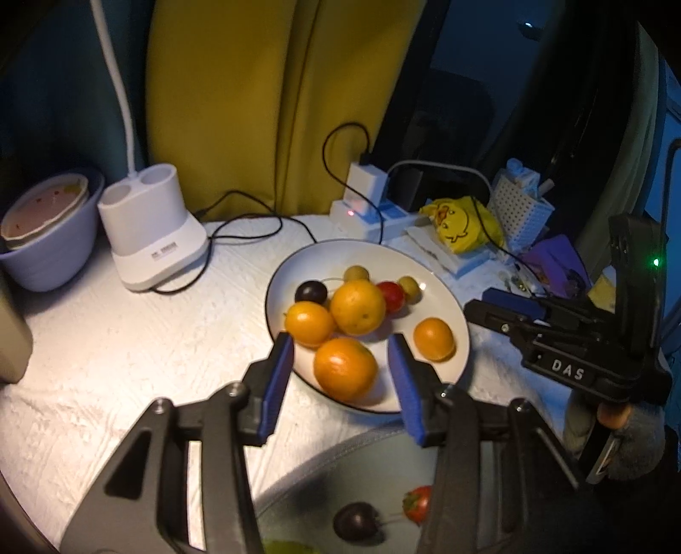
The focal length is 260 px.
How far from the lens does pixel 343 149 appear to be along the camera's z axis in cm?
28.4

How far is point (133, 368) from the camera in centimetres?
14.1

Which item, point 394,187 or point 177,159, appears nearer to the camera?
point 177,159

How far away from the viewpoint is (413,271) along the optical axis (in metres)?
0.267

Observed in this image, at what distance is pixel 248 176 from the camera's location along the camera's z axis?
0.905 feet

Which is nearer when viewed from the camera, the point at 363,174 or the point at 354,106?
the point at 354,106

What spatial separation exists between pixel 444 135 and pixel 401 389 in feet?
1.636

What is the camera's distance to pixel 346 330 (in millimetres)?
197

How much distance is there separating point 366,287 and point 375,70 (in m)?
0.220

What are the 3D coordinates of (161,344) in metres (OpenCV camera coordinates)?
(-0.139, 0.053, 0.164)

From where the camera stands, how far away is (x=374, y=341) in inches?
8.37

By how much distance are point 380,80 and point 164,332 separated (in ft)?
1.024

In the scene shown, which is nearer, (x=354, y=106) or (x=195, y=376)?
(x=195, y=376)

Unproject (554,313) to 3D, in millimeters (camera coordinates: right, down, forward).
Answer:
(180, 31, 162)

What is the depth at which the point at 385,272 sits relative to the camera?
0.269 metres

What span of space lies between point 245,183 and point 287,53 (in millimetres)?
160

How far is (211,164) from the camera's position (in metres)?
0.241

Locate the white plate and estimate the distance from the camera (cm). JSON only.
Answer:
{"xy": [430, 300], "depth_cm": 25.1}
